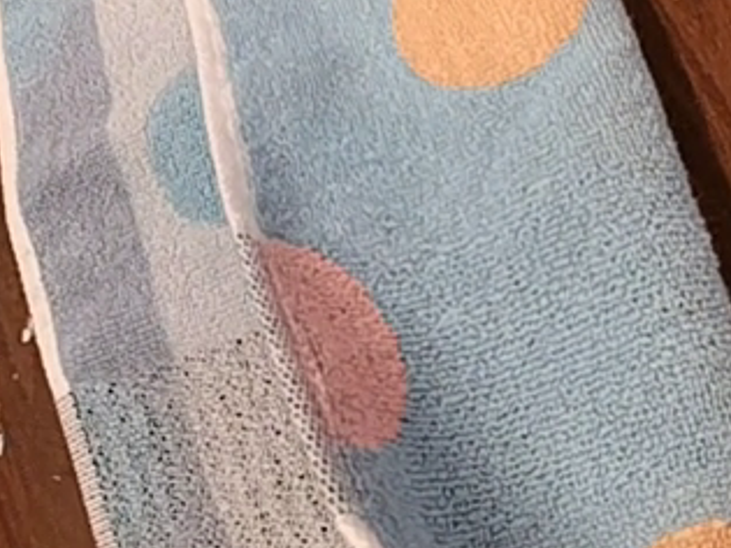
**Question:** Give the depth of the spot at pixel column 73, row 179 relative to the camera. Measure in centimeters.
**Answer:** 19.9cm

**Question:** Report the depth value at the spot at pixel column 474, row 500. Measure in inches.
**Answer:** 5.7in

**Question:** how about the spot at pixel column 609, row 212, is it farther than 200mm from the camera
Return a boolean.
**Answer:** false

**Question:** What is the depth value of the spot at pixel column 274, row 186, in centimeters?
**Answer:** 17.3cm

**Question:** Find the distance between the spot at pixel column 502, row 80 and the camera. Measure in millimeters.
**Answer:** 156mm

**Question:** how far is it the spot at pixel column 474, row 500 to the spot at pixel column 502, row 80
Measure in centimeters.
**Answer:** 8.4cm

